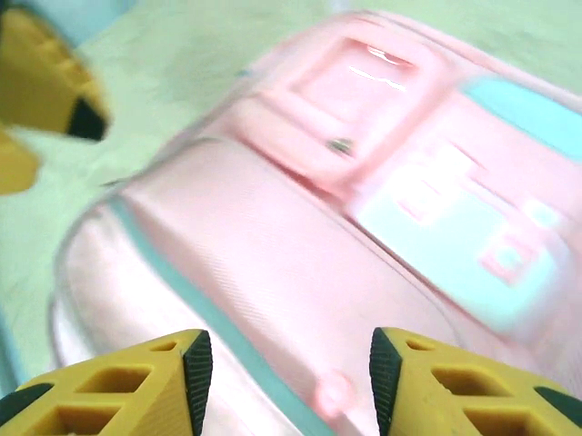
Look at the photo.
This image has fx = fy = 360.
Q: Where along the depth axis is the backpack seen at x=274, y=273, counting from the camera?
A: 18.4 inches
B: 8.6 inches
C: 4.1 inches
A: B
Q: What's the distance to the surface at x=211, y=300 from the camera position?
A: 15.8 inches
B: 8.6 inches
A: B
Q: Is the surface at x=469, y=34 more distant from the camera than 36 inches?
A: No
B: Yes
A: A
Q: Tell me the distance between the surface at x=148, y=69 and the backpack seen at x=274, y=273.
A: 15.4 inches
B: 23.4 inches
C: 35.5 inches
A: A
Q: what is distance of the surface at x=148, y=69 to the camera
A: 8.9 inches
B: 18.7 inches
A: B
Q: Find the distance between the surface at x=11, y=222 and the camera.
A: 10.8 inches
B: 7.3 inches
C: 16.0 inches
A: C
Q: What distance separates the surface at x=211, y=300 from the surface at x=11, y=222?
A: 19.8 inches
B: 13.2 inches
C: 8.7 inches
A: B
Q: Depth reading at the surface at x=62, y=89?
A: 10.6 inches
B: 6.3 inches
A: B
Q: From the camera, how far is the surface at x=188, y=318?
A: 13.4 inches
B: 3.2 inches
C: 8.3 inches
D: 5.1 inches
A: C
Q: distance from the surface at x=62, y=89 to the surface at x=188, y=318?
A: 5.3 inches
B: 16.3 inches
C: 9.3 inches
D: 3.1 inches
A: A
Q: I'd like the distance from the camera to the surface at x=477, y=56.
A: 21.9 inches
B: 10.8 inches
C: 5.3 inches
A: B
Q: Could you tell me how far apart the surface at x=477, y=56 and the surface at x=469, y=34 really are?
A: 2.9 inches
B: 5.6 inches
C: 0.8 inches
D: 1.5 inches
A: B
